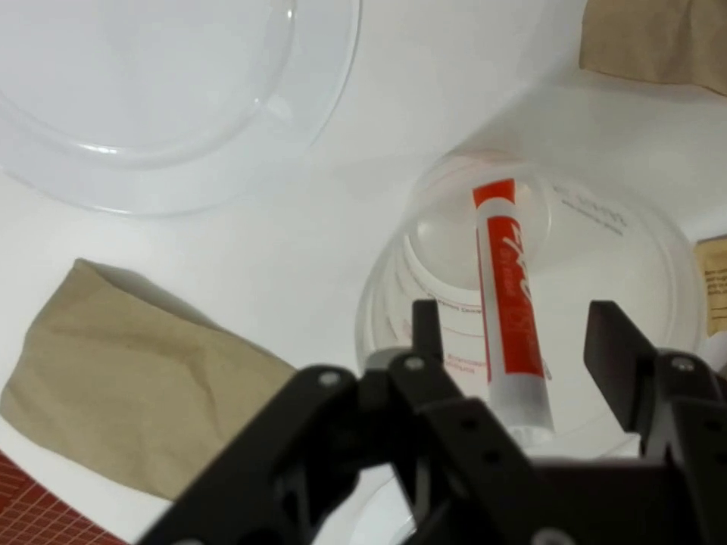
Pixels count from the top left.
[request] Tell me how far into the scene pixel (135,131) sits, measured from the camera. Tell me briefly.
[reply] Pixel (135,131) lies at roughly 23.6cm from the camera.
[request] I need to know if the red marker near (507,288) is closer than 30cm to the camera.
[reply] Yes.
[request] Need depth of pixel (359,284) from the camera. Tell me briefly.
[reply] From the lens, pixel (359,284) is about 25.6cm away.
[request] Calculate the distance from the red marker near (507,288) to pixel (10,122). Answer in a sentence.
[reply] Going straight from the red marker near (507,288) to pixel (10,122) covers 20.8cm.
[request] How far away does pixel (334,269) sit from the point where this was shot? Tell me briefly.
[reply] By my estimate, pixel (334,269) is 25.4cm from the camera.
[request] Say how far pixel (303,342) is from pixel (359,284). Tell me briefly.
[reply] Pixel (303,342) and pixel (359,284) are 4.0cm apart.
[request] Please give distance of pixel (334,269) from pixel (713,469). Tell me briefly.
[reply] The estimated distance from pixel (713,469) to pixel (334,269) is 18.8cm.
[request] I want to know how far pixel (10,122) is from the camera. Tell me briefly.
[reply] The estimated depth of pixel (10,122) from the camera is 23.7cm.
